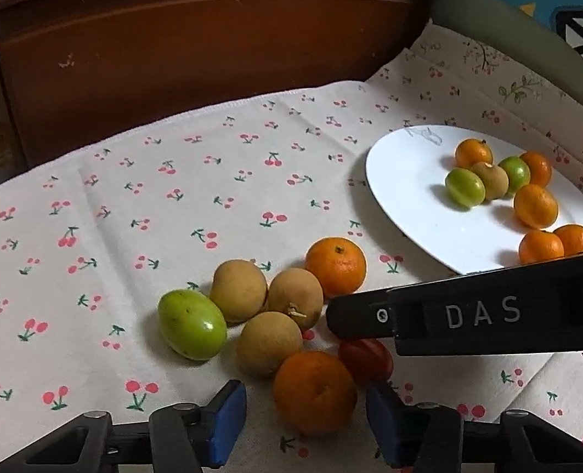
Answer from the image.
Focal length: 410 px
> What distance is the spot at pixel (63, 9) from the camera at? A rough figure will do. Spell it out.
Twenty-seven centimetres
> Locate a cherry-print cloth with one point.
(89, 218)
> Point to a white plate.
(396, 197)
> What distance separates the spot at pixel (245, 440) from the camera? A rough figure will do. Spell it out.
Fifteen centimetres
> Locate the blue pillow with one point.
Blue pillow not found
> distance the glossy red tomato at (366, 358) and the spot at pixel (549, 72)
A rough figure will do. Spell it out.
Thirty-three centimetres
